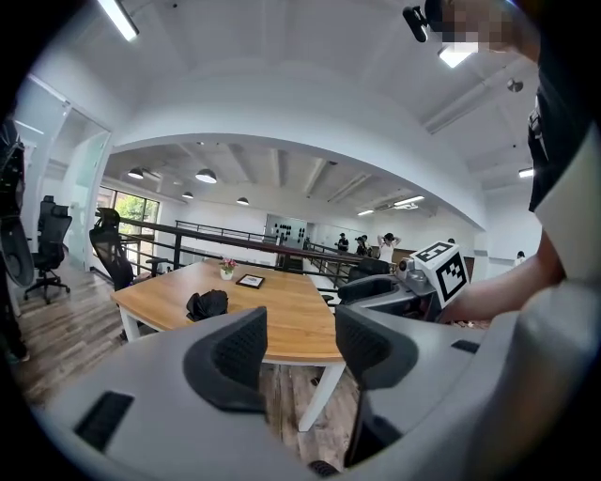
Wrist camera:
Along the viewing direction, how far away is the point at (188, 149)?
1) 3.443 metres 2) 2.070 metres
1
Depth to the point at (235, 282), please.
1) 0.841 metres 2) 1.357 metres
1
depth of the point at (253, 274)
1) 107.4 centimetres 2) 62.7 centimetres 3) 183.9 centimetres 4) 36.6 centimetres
1
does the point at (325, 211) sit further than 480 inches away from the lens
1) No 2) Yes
1
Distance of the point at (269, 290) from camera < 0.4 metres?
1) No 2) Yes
1
